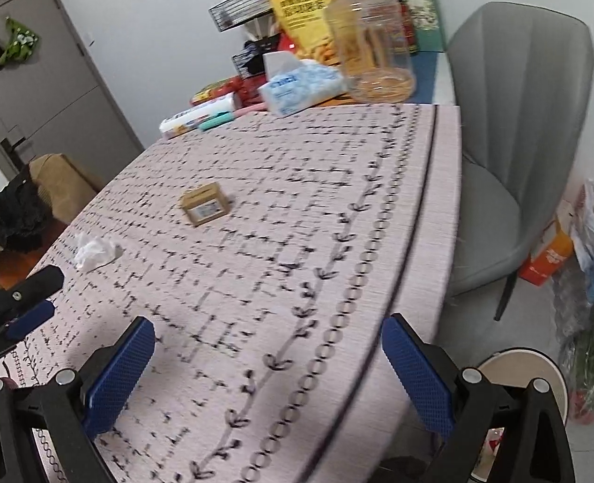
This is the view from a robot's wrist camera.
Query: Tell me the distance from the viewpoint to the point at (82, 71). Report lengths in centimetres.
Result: 121.5 centimetres.
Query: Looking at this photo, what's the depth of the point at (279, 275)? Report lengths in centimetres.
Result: 23.3 centimetres.
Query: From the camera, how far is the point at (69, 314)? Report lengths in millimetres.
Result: 278 millimetres.
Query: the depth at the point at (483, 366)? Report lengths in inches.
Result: 15.0 inches.
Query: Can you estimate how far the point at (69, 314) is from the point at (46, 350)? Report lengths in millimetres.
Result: 62 millimetres.
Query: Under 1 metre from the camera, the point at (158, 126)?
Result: No.
